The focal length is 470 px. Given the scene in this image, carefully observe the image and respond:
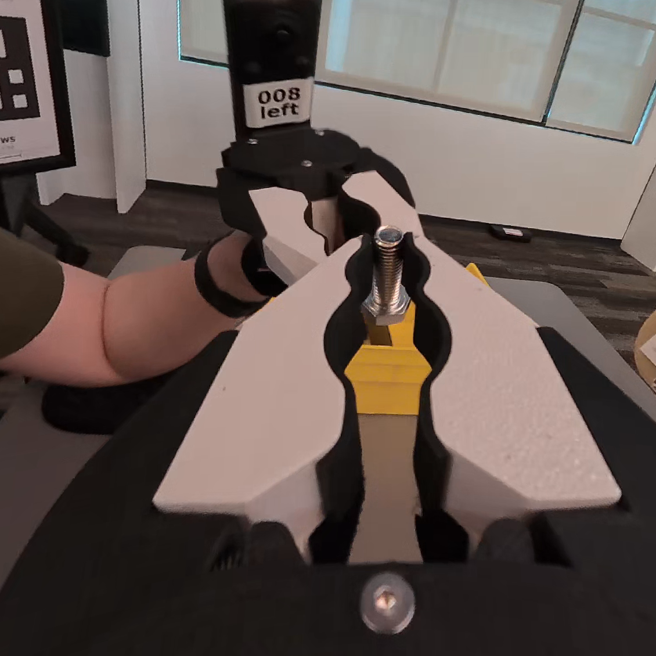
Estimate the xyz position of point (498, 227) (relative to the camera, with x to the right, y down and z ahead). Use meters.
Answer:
(1.186, -0.699, 3.035)

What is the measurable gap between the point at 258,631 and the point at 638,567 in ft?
0.146

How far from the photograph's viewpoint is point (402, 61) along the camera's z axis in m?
2.604

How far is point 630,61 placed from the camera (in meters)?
2.612

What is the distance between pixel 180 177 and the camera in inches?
113.73

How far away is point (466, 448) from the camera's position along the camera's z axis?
2.80 inches

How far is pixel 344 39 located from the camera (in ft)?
8.319

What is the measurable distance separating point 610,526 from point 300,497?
0.042 m

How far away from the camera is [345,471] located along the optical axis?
7.8 centimetres

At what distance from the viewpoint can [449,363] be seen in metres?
0.086

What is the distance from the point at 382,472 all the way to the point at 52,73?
0.836m

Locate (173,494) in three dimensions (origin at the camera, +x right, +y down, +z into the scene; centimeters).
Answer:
(-2.1, 2.3, 7.2)

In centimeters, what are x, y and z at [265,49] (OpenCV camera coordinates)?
(-3.0, -13.9, 22.5)

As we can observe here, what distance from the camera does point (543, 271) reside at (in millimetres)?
2700

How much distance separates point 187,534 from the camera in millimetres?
67
